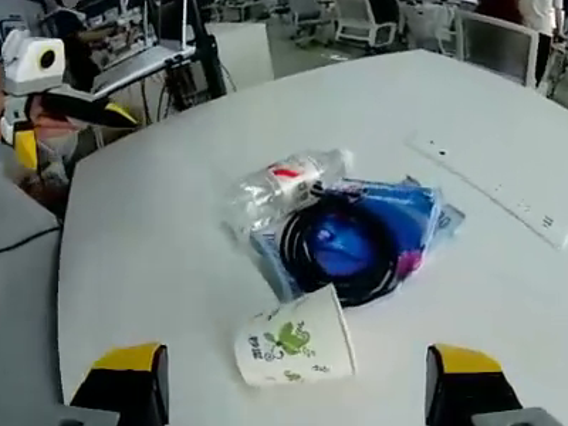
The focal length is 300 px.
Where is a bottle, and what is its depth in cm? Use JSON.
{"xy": [271, 192], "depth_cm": 32.8}
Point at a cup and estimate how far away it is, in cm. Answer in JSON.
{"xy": [297, 344], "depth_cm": 18.8}
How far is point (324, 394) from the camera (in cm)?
20.8
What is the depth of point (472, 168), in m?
0.39
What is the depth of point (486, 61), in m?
1.10
